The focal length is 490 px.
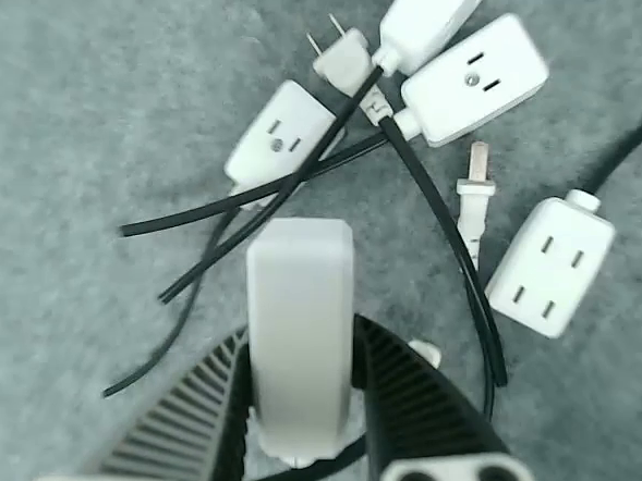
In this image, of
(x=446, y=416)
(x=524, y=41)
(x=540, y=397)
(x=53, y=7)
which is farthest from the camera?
(x=53, y=7)

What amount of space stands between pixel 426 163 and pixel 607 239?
0.253 feet

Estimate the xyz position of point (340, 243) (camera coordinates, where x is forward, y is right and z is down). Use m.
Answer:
(0.104, 0.004, 0.001)

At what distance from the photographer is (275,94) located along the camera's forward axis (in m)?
0.233

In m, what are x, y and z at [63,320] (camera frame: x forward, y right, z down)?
(0.269, -0.140, 0.044)

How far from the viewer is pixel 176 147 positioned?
0.811ft

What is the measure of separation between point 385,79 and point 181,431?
0.584 feet

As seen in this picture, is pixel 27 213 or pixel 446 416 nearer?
pixel 446 416

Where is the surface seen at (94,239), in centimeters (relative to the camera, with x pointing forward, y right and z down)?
(26.2, -12.0, 0.0)

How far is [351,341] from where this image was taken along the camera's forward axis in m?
0.110

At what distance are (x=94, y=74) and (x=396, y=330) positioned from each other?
0.654ft

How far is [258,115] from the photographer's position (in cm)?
23.5

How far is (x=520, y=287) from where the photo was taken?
0.625ft

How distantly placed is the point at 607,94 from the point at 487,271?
0.085 meters

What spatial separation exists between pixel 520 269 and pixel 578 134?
0.063m

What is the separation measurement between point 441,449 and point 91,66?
0.255 m

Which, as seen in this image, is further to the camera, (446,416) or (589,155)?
(589,155)

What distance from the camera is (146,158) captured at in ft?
0.826

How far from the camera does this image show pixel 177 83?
245 millimetres

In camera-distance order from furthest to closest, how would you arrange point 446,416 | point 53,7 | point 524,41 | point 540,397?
point 53,7 > point 540,397 > point 524,41 > point 446,416

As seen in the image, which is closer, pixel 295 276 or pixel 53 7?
pixel 295 276

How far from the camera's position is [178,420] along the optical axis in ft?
0.294

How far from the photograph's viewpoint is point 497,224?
211 mm
